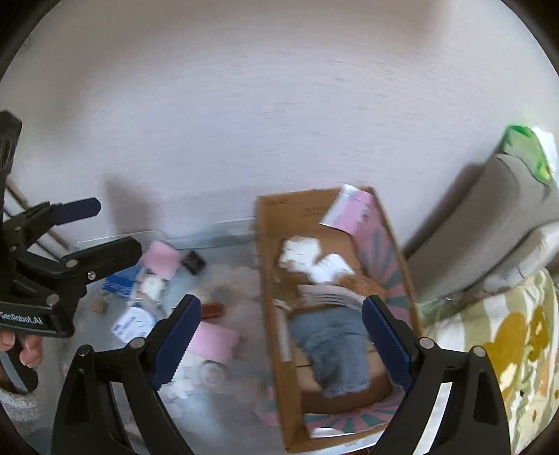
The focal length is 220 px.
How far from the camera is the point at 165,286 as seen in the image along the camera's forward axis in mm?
320

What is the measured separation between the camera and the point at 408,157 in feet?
0.84

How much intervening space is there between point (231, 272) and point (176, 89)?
273 millimetres

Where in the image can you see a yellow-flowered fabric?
(516, 343)

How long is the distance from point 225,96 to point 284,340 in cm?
26.3

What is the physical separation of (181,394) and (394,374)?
30.0 cm

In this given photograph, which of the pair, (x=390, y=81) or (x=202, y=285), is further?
(x=202, y=285)

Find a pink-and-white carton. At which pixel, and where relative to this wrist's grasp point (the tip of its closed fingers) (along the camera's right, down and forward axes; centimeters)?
[349,209], offset (10.9, -8.0, 18.5)

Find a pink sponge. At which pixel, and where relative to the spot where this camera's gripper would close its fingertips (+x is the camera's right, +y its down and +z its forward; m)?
(213, 341), offset (-0.093, 0.110, 0.136)

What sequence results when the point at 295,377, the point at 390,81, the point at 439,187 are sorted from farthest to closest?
the point at 439,187 > the point at 295,377 > the point at 390,81

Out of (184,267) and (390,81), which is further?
(184,267)

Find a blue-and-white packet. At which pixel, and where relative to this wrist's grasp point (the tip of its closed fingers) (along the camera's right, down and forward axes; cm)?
[134,321], offset (-21.7, 8.9, 11.8)

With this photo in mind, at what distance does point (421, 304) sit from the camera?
514 mm

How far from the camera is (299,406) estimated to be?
20.7cm

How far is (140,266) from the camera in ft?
1.01

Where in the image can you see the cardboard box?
(275, 280)

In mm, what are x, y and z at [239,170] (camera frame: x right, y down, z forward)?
(-50, -86, 258)

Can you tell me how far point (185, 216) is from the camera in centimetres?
32.0

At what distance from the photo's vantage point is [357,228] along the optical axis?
33.2 cm

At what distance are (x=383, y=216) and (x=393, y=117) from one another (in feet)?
0.44

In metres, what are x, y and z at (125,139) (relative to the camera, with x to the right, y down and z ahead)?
(-0.188, -0.122, 0.191)

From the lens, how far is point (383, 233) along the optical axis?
0.866 ft

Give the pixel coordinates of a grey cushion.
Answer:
(489, 228)
